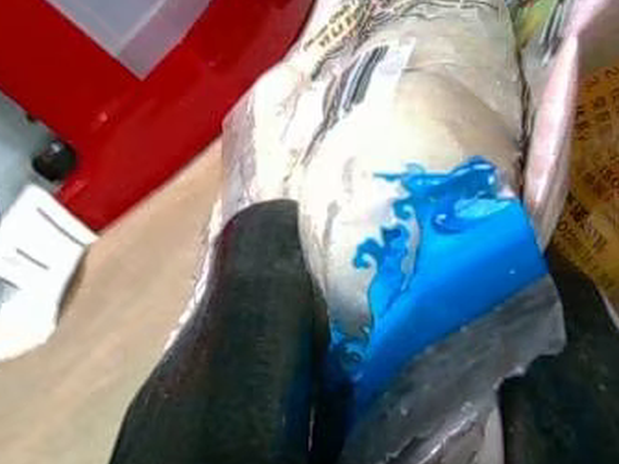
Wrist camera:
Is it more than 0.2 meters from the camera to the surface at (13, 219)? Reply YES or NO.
YES
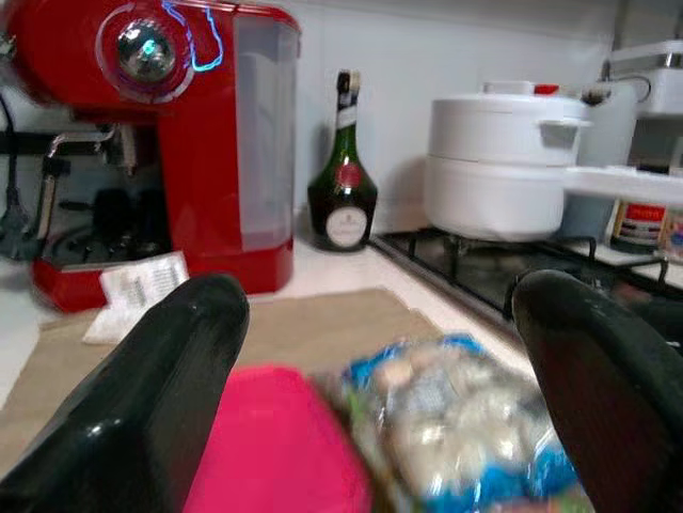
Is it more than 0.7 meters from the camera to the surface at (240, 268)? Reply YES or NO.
NO
